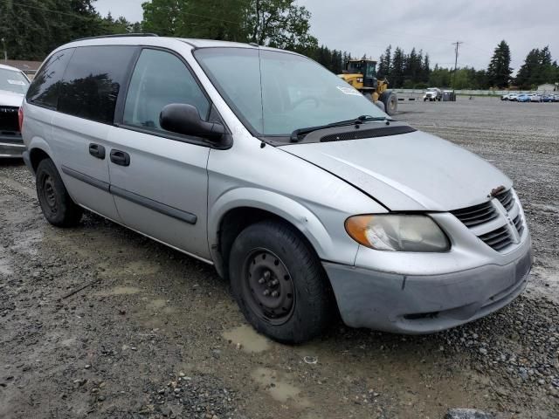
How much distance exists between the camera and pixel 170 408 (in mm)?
2281

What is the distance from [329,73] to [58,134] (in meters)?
2.45

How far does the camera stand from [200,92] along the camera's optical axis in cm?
308

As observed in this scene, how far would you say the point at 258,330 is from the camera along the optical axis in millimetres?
2885

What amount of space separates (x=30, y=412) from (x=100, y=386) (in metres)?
0.33

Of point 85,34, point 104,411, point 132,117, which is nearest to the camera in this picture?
point 104,411

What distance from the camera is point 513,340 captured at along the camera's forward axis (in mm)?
2812

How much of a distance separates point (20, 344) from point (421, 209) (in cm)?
238

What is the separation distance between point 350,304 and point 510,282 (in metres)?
0.87

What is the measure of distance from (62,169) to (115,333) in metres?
2.04

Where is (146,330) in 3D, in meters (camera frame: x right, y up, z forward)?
(-0.82, -0.75, 2.96)

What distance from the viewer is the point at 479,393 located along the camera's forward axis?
2.38m

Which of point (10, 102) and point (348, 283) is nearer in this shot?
point (348, 283)

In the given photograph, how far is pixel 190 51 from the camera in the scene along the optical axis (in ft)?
10.8

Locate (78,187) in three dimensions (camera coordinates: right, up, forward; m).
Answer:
(-1.75, 0.19, 4.18)

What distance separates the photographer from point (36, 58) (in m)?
62.7

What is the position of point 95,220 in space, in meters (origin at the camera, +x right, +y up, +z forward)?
(-1.98, -0.12, 5.16)

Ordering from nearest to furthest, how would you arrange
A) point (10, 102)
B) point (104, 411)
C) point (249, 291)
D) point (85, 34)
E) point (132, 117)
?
point (104, 411)
point (249, 291)
point (132, 117)
point (10, 102)
point (85, 34)

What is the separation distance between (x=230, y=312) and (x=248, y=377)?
72cm

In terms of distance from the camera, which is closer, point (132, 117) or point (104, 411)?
point (104, 411)

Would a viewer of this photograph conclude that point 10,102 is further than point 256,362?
Yes

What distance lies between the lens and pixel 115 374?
2521 mm

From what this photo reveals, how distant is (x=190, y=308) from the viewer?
3242 millimetres
